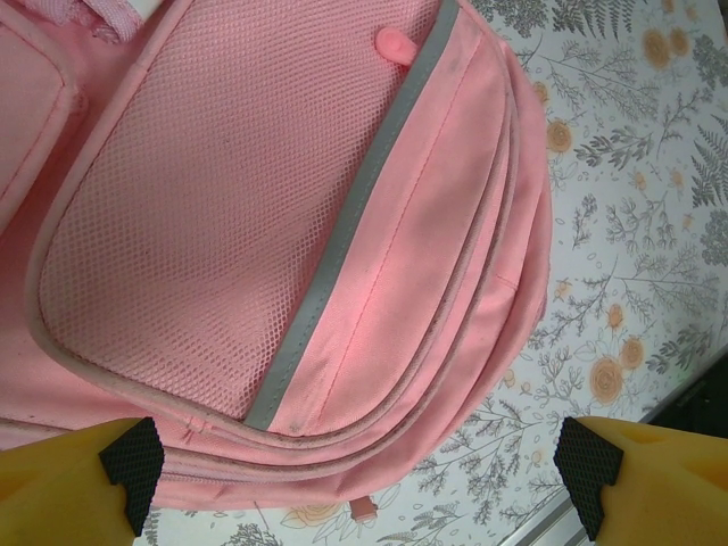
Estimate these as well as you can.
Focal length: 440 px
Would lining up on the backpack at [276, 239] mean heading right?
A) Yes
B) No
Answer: B
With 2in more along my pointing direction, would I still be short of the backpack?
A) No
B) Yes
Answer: B
